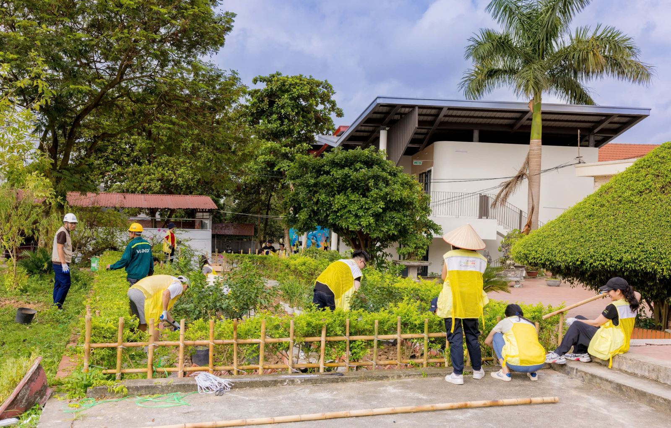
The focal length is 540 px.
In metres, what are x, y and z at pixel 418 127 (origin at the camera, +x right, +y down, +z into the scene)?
(3.15, -3.29, 20.52)

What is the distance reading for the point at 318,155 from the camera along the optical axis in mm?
30172

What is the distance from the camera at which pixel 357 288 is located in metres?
6.62

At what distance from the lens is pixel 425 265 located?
1967 cm

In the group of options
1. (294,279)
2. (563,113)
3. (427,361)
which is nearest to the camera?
(427,361)

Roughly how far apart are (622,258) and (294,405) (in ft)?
19.2

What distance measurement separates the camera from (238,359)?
5355mm

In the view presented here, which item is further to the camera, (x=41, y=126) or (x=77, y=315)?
(x=41, y=126)

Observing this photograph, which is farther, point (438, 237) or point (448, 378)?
point (438, 237)

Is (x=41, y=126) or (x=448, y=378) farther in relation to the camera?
(x=41, y=126)

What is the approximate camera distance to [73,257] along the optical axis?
54.8 feet

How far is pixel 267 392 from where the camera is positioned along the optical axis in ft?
16.3

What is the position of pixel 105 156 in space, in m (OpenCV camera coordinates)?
(-13.89, -3.50, 32.62)

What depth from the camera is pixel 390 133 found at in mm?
20969

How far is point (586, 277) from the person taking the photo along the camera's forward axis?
9172 mm

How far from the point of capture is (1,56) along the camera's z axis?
9.21 m

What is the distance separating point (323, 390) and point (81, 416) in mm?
2052

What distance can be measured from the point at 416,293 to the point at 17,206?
9763mm

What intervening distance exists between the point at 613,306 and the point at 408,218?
8.52 meters

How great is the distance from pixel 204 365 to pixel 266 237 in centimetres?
3339

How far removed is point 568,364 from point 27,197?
38.2 feet

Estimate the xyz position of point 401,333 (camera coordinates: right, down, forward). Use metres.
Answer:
(0.71, 1.29, 5.82)

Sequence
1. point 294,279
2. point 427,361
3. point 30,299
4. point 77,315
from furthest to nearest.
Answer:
point 294,279, point 30,299, point 77,315, point 427,361
